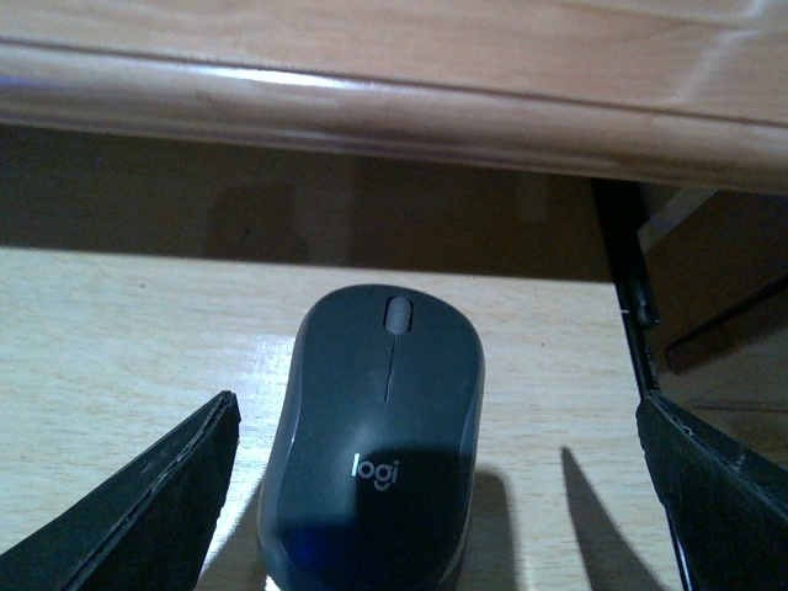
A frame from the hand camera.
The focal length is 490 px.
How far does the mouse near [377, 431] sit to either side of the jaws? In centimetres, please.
left by 1.2 centimetres
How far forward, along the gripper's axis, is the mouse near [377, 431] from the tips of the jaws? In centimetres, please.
0.8 centimetres
